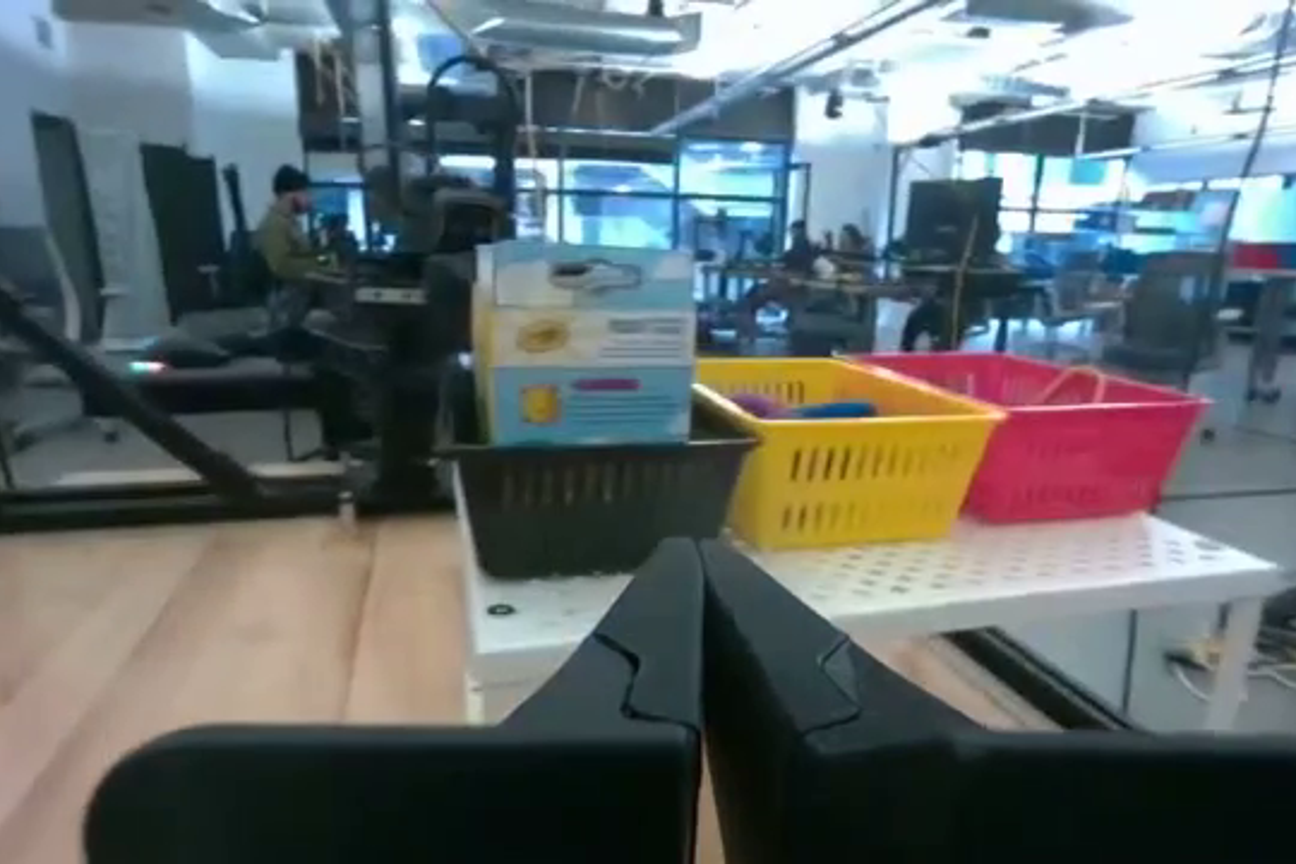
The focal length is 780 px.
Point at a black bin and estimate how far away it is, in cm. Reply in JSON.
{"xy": [572, 507], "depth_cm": 26.8}
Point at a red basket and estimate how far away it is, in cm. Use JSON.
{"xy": [1088, 440], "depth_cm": 34.2}
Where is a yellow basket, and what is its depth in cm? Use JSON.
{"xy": [848, 481], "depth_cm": 30.7}
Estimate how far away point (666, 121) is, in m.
5.264
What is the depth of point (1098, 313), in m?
4.911
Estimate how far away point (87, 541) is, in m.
0.656
